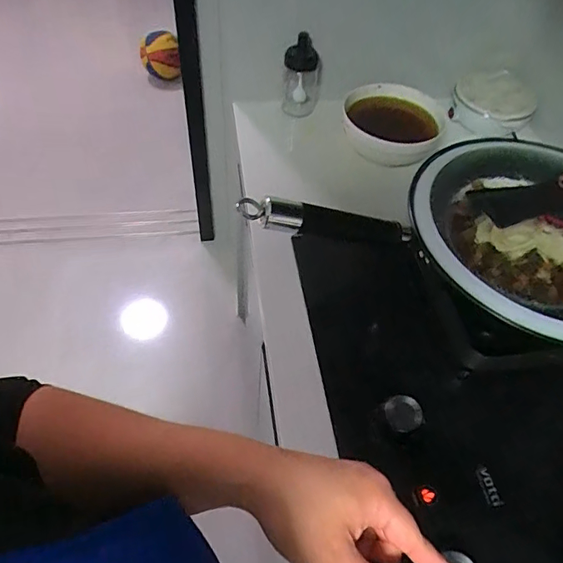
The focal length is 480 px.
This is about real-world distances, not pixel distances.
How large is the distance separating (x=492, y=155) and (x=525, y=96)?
0.39 meters

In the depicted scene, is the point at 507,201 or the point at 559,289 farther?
the point at 507,201

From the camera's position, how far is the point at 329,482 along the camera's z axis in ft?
0.93

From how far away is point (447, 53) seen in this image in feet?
3.51

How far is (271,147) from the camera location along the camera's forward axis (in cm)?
111.2

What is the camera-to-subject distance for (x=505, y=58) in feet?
3.55

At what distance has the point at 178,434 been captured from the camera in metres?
0.31

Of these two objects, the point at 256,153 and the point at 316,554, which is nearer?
the point at 316,554

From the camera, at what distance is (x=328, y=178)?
3.760 feet

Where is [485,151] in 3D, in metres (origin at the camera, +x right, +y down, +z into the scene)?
(0.276, -0.175, 0.641)

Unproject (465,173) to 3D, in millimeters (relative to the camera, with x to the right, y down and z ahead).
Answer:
(242, -141, 623)

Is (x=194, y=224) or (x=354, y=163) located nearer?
(x=354, y=163)

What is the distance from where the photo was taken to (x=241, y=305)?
1.52 metres

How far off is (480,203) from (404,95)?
0.46m

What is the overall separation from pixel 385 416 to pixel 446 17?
89.4 centimetres

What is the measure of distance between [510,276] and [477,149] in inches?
8.16

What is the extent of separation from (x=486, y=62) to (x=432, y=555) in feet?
3.63

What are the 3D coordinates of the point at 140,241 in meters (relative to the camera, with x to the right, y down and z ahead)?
(-0.519, -0.146, 1.749)

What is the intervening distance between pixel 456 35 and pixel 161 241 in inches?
46.62

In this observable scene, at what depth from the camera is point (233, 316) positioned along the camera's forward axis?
1.54m

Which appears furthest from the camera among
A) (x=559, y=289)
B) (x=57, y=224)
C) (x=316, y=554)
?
(x=57, y=224)

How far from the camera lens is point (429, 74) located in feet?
3.58

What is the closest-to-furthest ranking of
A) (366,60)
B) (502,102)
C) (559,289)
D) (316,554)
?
(316,554) → (559,289) → (502,102) → (366,60)
